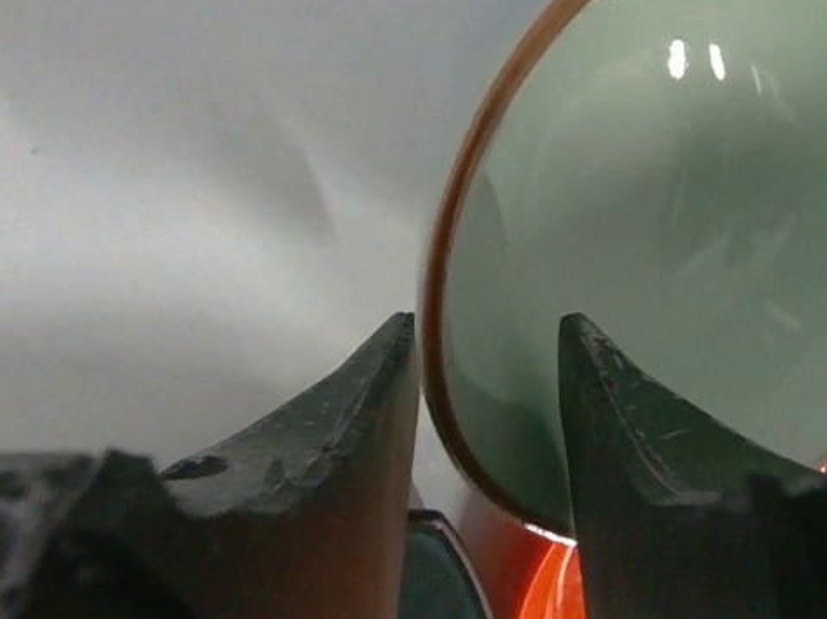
**what's the side-to-side gap from the fingers to the pale green bowl located at (x=734, y=180)**
I'd say 50 mm right.

**What forward advance puts the fingertips level with the pale green bowl located at (x=734, y=180)?**
Around 24 mm forward.

